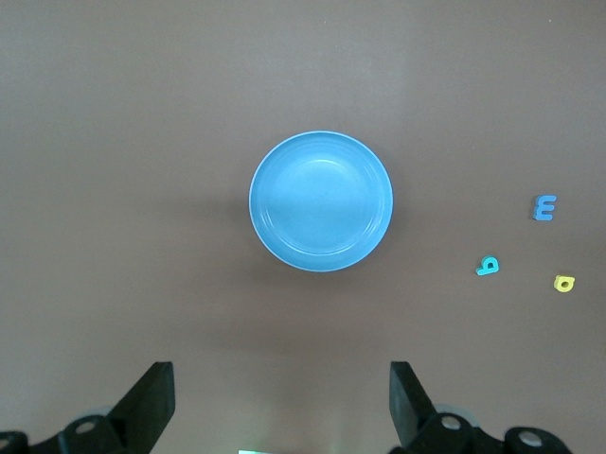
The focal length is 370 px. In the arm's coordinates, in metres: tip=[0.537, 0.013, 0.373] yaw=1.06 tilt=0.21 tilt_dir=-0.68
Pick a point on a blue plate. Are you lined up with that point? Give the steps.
Blue plate: at (320, 202)
Where the gripper would land: (307, 199)
Offset right in the picture ≈ 0.019 m
Offset up in the picture ≈ -0.005 m
Picture right, in the arm's axes = (cos(yaw), sin(yaw)) = (cos(1.06), sin(1.06)) = (0.489, 0.872)
Picture up, in the arm's axes = (-sin(yaw), cos(yaw)) = (-0.872, 0.489)
Move = offset right × picture right + offset up × picture up = 0.019 × (0.489, 0.872) + (-0.005) × (-0.872, 0.489) = (0.014, 0.014) m
Goal = tip + move = (0.537, 0.013) + (0.014, 0.014) = (0.551, 0.027) m
Distance to move = √(0.014² + 0.014²) = 0.01980 m
Lined up (within 0.02 m)? 0.01980 < 0.02, so yes
